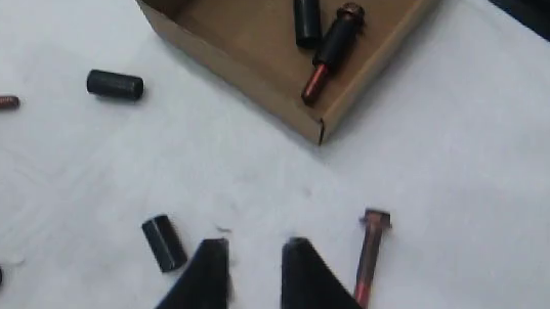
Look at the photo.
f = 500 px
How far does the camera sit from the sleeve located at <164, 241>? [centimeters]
about 29.3 cm

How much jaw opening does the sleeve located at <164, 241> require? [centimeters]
about 1.7 cm

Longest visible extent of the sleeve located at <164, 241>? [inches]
about 1.3 in

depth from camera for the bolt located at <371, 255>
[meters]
about 0.290 m

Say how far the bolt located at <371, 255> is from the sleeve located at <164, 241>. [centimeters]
about 12.0 cm

